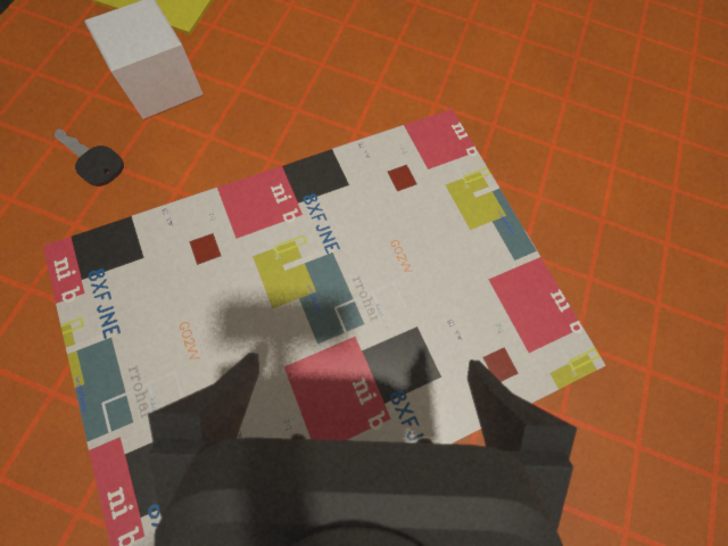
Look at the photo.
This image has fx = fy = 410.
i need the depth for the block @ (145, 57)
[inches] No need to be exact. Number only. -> 10
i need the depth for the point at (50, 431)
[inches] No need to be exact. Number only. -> 9
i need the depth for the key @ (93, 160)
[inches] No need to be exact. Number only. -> 11
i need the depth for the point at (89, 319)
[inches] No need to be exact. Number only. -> 10
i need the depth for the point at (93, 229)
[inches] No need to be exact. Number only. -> 10
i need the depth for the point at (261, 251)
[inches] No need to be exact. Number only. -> 10
